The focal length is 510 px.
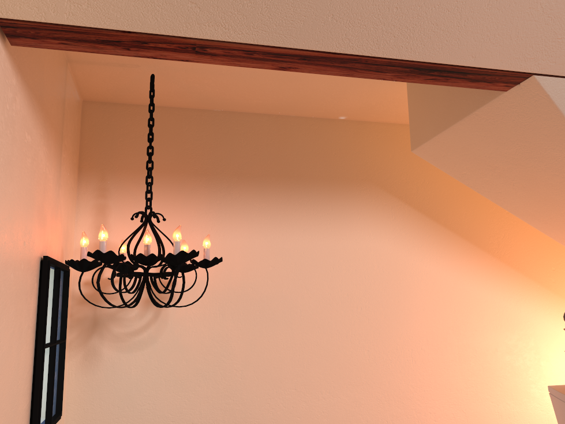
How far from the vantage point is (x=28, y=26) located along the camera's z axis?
1301mm

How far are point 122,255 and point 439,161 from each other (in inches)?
55.7

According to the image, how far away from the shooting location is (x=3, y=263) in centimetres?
137

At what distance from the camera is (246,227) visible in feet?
8.71

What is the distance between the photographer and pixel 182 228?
8.46 ft

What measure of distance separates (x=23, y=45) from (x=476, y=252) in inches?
97.5

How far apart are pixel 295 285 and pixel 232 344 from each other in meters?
0.44

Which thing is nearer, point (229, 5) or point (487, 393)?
point (229, 5)

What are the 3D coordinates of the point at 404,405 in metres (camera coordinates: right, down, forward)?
(0.65, 1.02, 2.67)

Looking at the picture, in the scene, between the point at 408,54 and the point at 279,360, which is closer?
the point at 408,54

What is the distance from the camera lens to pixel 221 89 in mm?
2526

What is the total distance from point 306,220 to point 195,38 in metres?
1.49

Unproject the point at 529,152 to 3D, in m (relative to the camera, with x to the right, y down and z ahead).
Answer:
(0.92, -0.22, 1.93)

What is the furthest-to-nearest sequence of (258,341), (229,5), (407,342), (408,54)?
(407,342) → (258,341) → (408,54) → (229,5)

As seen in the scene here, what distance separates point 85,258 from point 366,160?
161cm

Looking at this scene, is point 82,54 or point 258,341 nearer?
point 82,54

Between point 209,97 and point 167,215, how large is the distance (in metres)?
0.63

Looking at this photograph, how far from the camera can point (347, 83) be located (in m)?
2.49

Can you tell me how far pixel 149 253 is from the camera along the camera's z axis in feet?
6.85

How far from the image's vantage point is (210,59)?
58.3 inches

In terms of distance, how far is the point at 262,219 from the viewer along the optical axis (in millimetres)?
2686

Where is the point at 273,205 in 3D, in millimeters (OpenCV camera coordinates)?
(-49, -34, 2716)

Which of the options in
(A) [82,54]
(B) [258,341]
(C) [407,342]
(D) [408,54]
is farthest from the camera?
(C) [407,342]
